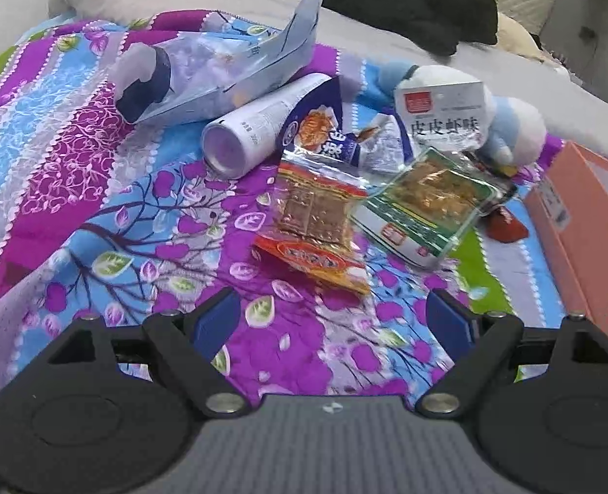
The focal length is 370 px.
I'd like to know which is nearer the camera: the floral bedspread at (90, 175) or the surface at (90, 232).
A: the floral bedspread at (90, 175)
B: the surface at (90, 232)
B
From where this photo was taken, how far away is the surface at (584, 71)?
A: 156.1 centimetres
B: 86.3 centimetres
A
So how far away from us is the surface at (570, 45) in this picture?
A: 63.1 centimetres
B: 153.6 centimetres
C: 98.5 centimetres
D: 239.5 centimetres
B
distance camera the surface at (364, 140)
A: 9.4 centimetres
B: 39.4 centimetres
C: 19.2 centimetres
B
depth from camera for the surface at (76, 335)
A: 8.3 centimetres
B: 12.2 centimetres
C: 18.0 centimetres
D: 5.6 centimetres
A
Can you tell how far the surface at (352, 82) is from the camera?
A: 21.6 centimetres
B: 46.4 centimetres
B
